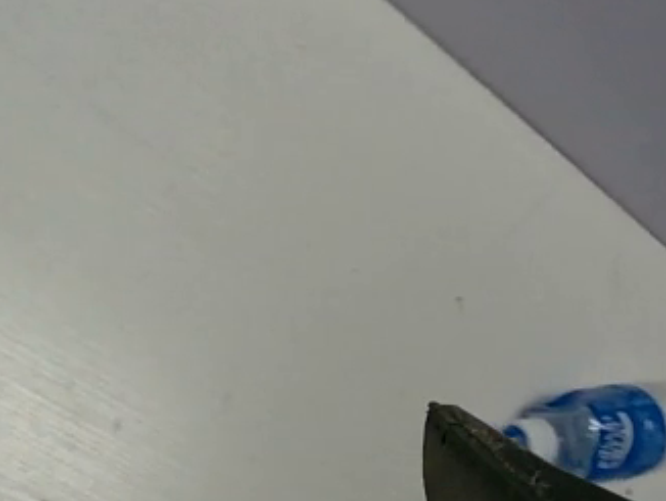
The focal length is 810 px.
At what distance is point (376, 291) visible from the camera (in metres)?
0.511

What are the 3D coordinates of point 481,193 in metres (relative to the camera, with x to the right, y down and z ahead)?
(0.103, -0.039, 0.592)

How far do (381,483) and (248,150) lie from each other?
21.3cm

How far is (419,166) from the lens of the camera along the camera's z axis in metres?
0.561

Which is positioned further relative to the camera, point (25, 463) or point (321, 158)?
point (321, 158)

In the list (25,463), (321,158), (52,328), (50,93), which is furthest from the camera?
(321,158)

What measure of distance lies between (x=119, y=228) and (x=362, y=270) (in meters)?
0.161

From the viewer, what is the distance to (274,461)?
0.437 metres

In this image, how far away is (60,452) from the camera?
1.201ft

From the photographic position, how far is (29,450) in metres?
0.358

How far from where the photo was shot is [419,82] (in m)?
0.581

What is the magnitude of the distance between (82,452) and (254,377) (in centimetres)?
10.8

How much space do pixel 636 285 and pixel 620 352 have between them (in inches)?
2.52

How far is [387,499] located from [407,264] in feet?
0.495

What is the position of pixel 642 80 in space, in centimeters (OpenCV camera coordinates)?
(20.4, -11.1, 57.8)

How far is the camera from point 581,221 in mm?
652

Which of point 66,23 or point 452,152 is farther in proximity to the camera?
point 452,152

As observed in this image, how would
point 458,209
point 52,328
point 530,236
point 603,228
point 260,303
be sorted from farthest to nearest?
point 603,228
point 530,236
point 458,209
point 260,303
point 52,328

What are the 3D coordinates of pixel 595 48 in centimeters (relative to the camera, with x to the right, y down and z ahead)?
(17.0, -13.1, 56.8)

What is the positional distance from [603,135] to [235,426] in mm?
367

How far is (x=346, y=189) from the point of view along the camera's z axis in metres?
0.517

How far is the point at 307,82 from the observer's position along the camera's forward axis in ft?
1.704
